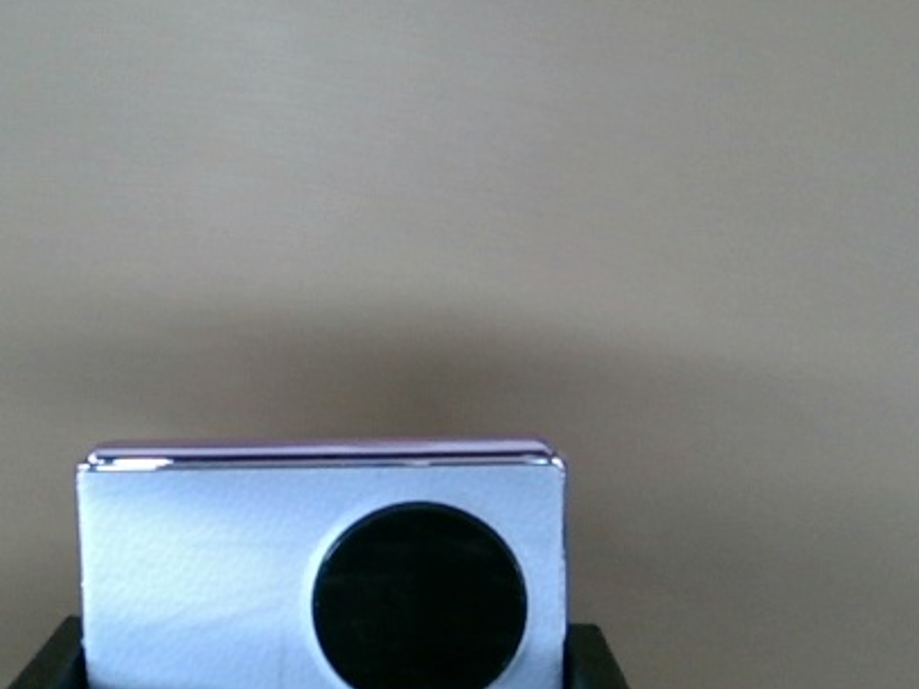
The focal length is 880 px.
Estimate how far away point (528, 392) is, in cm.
23.2
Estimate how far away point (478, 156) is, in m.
0.22
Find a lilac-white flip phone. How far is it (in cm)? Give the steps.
Position in the image: (323, 640)
Edges: (84, 645), (561, 645)
Size in pixels = 561 − 84 = 477 px
Physical size ≈ 7.1 cm
Distance from the camera = focal length × physical size / size in pixels = 880 × 7.1 / 477 = 13.1 cm
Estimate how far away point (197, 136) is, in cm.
22.3
